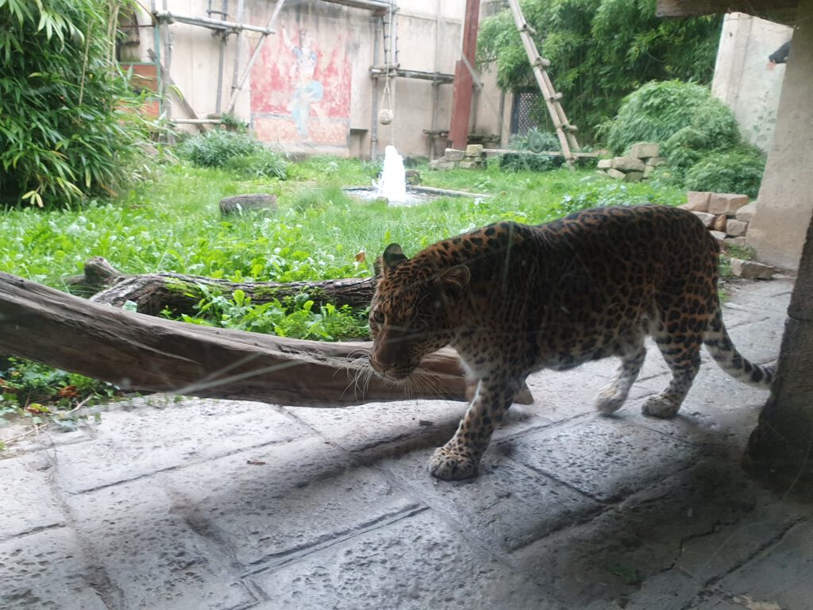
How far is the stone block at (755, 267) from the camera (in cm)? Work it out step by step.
Edges: (729, 266), (774, 274)
True size: about 24.1 cm
Size in pixels = sqrt((774 - 729)^2 + (274 - 266)^2) = 46 px
Focal length: about 640 px
Depth = focal length * true size / size in pixels = 640 * 24.1 / 46 = 335.3 cm
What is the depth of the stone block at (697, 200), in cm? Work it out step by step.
Edges: (679, 206), (708, 207)
True size: about 14.5 cm
Size in pixels = sqrt((708 - 679)^2 + (207 - 206)^2) = 29 px
Depth = focal length * true size / size in pixels = 640 * 14.5 / 29 = 320.0 cm
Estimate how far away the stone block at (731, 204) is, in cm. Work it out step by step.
Edges: (709, 198), (749, 201)
True size: about 22.5 cm
Size in pixels = sqrt((749 - 709)^2 + (201 - 198)^2) = 40 px
Depth = focal length * true size / size in pixels = 640 * 22.5 / 40 = 360.0 cm
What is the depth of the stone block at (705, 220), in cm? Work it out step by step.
Edges: (691, 213), (715, 219)
True size: about 13.5 cm
Size in pixels = sqrt((715 - 691)^2 + (219 - 213)^2) = 25 px
Depth = focal length * true size / size in pixels = 640 * 13.5 / 25 = 345.6 cm
